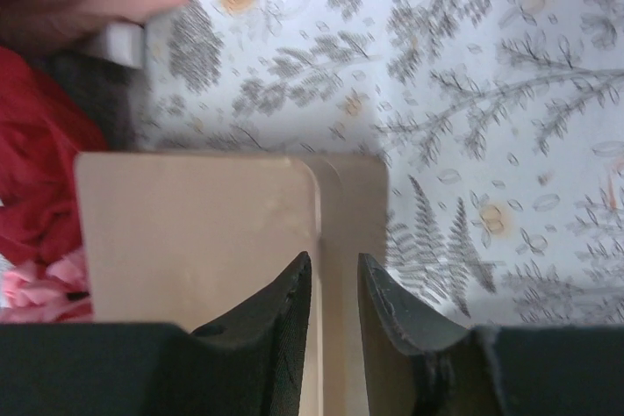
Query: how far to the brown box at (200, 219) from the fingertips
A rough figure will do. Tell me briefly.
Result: Around 8 centimetres, I'd say.
